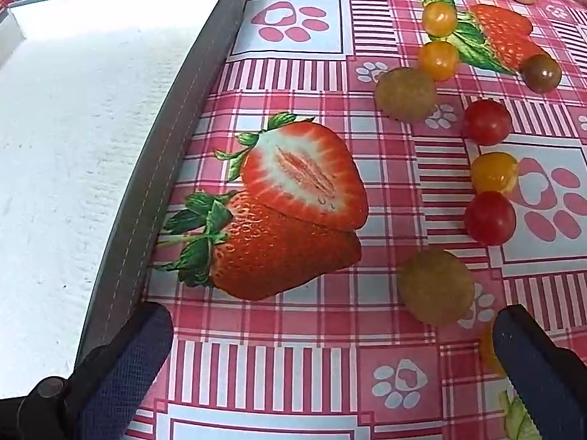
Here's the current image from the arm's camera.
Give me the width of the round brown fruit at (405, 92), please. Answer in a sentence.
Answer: In reality, the round brown fruit at (405, 92) is 0.028m wide.
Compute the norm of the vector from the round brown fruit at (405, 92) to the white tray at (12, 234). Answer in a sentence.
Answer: The Euclidean distance from the round brown fruit at (405, 92) to the white tray at (12, 234) measures 0.199m.
